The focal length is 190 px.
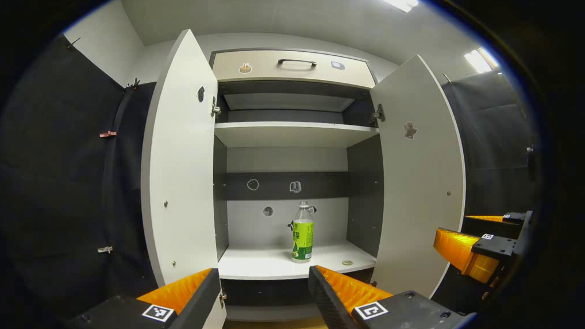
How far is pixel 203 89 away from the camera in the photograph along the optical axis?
346mm

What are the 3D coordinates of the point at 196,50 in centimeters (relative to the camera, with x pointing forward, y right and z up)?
(26.7, -17.6, 27.2)

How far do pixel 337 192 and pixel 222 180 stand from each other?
0.46 meters

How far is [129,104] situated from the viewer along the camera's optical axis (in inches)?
28.85

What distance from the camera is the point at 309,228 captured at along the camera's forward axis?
0.51 metres

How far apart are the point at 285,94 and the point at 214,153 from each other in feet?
1.09

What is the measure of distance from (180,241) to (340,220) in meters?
0.65

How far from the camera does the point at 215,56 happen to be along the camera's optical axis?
0.47 metres

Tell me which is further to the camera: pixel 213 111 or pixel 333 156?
pixel 333 156

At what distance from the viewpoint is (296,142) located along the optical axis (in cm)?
66.3

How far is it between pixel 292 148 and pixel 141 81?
1.15 m

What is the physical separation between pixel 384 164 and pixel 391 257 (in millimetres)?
294

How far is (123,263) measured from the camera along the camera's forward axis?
0.53 m

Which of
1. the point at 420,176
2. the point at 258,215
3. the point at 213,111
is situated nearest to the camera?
the point at 420,176

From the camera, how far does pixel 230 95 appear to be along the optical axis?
572 mm

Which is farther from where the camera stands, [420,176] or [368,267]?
[368,267]

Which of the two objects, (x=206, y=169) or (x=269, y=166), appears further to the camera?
(x=269, y=166)

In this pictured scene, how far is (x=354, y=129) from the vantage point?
1.699 ft

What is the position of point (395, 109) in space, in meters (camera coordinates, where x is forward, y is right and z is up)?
(0.420, 0.282, 0.172)

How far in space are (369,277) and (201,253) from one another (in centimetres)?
51.0

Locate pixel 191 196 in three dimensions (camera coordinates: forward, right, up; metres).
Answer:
(0.279, -0.174, -0.061)

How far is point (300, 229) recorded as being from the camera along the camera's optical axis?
1.661 feet

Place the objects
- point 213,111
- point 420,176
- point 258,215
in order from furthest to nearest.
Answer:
point 258,215 > point 213,111 > point 420,176
